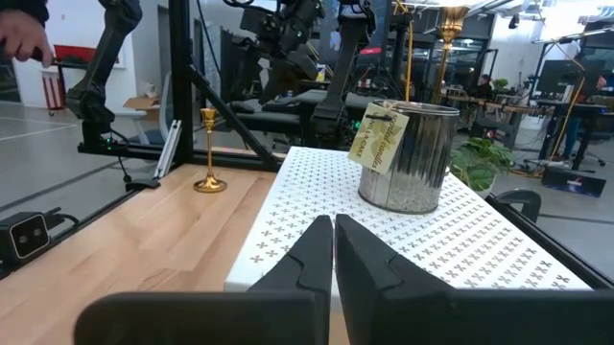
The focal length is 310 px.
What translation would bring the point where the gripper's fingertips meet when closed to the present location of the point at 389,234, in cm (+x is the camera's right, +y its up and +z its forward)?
(5.3, -2.6, 12.3)

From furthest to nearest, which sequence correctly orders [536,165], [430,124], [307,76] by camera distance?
1. [536,165]
2. [307,76]
3. [430,124]

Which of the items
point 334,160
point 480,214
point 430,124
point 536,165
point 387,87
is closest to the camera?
point 430,124

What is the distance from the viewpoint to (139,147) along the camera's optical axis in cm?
81.8

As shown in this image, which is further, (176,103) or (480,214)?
(176,103)

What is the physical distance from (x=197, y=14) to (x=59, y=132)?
4426mm

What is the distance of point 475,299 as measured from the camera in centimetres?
3.5

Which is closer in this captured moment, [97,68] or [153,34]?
[97,68]

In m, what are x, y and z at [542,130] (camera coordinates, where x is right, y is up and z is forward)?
(2.955, 0.549, 3.830)

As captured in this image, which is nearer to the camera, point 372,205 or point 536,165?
point 372,205

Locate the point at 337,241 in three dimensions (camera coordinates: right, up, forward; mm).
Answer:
(9, -19, 90)

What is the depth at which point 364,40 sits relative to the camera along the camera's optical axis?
76.8 centimetres

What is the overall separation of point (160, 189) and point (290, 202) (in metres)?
0.444

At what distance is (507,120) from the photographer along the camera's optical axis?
4.193 meters

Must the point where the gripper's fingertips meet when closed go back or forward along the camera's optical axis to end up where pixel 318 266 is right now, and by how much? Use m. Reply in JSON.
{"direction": "back", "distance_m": 0.042}

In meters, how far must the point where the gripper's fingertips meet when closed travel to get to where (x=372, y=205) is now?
0.180

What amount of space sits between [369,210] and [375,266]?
0.206 m

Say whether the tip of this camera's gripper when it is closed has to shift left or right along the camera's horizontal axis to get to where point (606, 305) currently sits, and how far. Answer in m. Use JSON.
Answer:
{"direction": "right", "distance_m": 0.023}

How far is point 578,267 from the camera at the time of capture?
0.436 metres

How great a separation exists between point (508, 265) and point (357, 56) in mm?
662

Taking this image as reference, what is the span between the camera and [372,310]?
6.5 cm

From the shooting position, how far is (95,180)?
2.750 m

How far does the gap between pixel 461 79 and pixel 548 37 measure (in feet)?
3.622

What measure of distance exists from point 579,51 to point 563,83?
444 mm

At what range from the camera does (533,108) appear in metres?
3.535

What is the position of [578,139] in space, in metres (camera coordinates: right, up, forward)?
(3.180, 0.413, 3.583)

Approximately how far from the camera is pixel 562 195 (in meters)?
3.166
